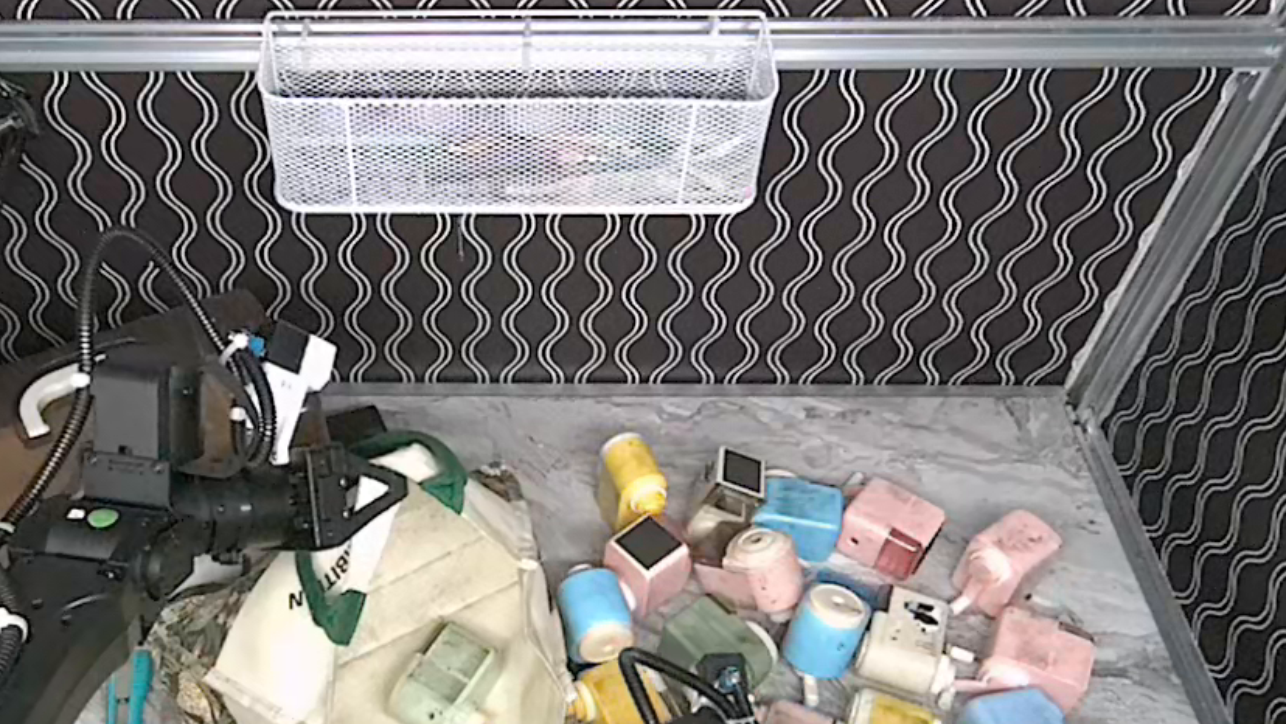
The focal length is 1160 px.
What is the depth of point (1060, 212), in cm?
110.0
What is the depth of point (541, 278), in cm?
117.2
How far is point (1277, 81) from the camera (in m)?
0.958
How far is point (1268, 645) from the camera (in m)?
0.983
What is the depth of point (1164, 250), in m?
1.095
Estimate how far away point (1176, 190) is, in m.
1.072
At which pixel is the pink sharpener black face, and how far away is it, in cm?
(651, 558), 99.8 cm
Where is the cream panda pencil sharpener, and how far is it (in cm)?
(903, 650), 98.1 cm
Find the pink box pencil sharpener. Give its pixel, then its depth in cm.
(890, 529), 105.4 cm
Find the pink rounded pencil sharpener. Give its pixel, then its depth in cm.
(1007, 560), 100.0 cm
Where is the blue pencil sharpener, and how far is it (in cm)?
(809, 513), 105.8 cm
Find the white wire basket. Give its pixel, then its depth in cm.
(685, 126), 88.3 cm
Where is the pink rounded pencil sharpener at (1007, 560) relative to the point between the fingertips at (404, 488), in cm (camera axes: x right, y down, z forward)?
50.8, 5.8, 19.4
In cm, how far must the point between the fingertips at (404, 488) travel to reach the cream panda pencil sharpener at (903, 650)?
46.7
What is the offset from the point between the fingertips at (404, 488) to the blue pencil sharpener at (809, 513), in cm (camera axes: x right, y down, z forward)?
35.5, 1.7, 25.2
